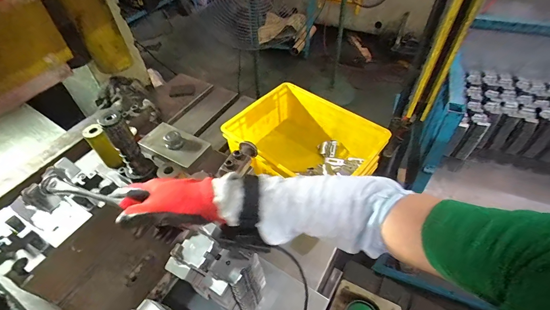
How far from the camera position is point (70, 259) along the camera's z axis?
434mm

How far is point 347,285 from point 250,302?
313 millimetres

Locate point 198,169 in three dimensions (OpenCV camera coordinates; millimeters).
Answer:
(-164, 31, 611)

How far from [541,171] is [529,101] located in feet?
0.943

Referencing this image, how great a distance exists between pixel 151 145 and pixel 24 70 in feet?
1.224

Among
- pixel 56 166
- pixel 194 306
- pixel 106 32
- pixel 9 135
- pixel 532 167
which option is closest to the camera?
pixel 106 32

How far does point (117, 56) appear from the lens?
322 mm

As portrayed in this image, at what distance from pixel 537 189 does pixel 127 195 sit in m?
1.365

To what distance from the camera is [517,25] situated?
1.050 metres

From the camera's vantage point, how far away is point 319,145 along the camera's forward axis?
828 millimetres

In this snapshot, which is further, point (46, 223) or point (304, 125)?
point (304, 125)

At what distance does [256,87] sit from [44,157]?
1.775 m

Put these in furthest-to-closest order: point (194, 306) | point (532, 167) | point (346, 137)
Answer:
point (532, 167) > point (346, 137) > point (194, 306)

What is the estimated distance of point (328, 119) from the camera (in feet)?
2.594

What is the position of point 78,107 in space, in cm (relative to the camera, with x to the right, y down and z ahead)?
(-75.8, -18.5, 110.6)

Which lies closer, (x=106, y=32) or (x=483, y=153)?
(x=106, y=32)

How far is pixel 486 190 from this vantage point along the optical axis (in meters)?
1.046

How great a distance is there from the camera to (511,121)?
41.47 inches

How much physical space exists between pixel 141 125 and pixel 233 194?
47.0cm

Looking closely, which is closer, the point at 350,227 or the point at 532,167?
the point at 350,227

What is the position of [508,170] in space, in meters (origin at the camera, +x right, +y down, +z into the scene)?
(0.933, 0.064, 1.144)

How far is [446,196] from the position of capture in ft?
3.385

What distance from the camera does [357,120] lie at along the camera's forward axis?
733 millimetres
